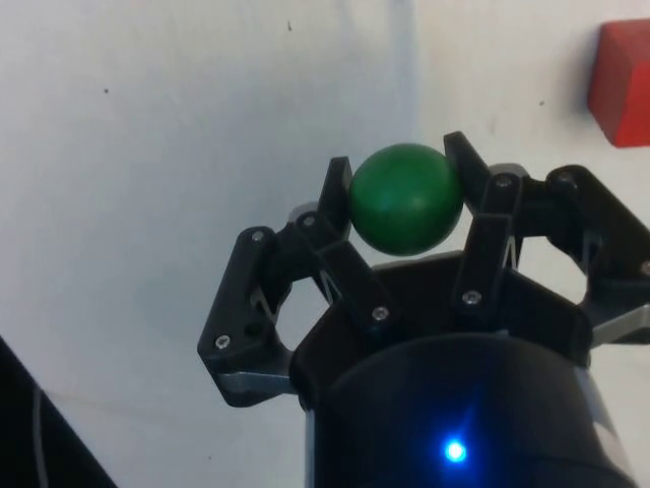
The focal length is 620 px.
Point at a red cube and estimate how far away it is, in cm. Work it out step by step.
Pixel: (620, 92)
Edges: (619, 21), (619, 146)
Size in pixels = 146 - 21 = 125 px
Real size ≈ 6.6 cm
Distance from the camera = focal length * real size / size in pixels = 620 * 6.6 / 125 = 32.7 cm
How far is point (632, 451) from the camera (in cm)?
60.2
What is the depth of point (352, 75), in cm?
35.2
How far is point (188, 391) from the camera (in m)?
0.564
